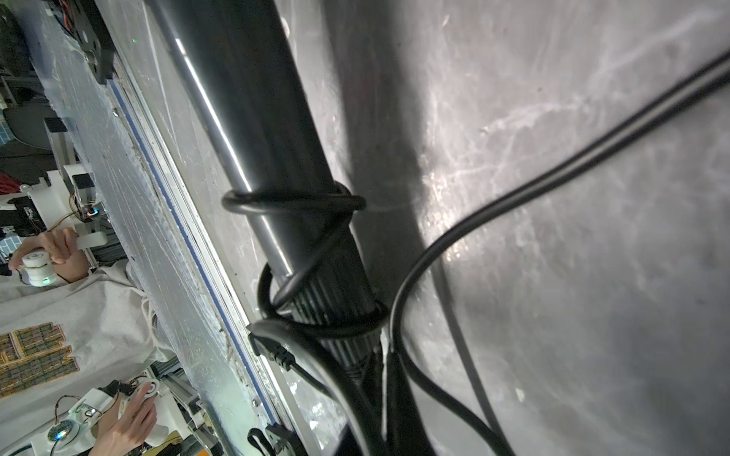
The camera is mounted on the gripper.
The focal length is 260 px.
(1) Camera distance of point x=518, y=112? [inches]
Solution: 2.8 inches from the camera.
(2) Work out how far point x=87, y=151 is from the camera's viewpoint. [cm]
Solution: Roughly 48.7 centimeters from the viewpoint.
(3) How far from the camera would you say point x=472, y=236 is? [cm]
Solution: Roughly 9.1 centimeters from the viewpoint.
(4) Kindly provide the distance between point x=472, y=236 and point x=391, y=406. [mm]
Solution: I get 56 millimeters.
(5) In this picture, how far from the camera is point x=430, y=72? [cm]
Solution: 8.2 centimeters.
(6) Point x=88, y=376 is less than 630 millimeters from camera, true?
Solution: No.
